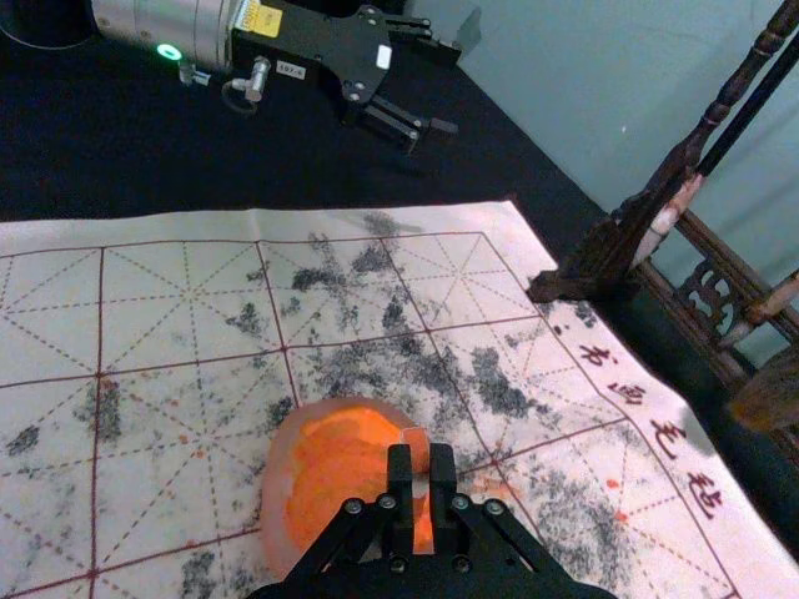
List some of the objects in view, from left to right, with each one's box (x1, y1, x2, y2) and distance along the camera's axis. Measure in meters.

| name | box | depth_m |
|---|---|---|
| white calligraphy mat | [0, 202, 799, 599] | 0.269 |
| orange paint dish | [261, 397, 428, 579] | 0.243 |
| calligraphy brush | [719, 270, 799, 349] | 0.252 |
| calligraphy brush | [728, 347, 799, 433] | 0.245 |

